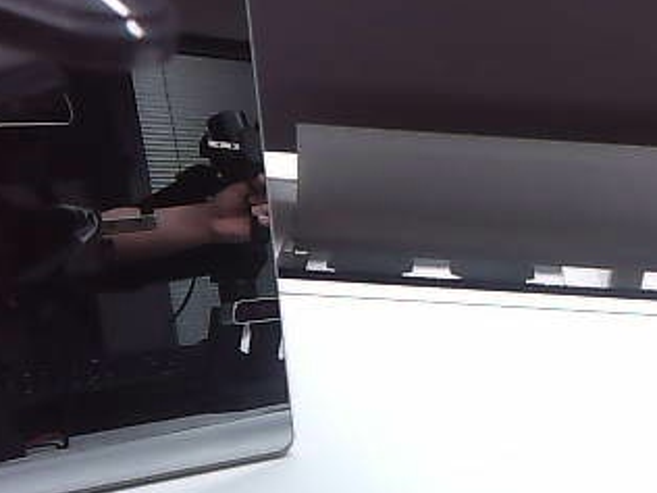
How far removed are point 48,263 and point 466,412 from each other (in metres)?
0.180

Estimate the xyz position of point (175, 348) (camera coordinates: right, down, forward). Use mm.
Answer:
(-53, 36, 339)

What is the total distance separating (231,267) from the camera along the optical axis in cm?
33.3

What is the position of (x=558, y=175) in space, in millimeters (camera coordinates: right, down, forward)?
(135, -43, 551)

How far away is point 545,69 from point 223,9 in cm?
29.7

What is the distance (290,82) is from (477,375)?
0.758 ft

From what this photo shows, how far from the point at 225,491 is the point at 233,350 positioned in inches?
2.15

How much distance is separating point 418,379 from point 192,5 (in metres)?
0.196

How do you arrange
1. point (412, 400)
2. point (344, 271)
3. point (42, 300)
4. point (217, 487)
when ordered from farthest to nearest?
1. point (344, 271)
2. point (412, 400)
3. point (217, 487)
4. point (42, 300)

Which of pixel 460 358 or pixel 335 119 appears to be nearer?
pixel 460 358

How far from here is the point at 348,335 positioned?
46.2 centimetres

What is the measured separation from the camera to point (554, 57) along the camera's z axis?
1.808 ft

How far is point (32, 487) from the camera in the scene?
0.346 metres

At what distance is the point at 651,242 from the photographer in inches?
21.92

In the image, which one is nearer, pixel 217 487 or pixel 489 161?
pixel 217 487

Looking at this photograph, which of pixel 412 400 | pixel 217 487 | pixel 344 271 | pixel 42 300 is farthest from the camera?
pixel 344 271

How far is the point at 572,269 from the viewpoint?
0.553 meters

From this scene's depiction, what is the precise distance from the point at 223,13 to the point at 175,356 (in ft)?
0.383

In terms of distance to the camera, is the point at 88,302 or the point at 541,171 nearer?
the point at 88,302

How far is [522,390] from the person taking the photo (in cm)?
41.3

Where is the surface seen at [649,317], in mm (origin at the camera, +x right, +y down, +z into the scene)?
(167, 36, 475)

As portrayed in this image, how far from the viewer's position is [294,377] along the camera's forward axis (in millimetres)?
426

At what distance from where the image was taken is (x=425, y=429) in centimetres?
38.7
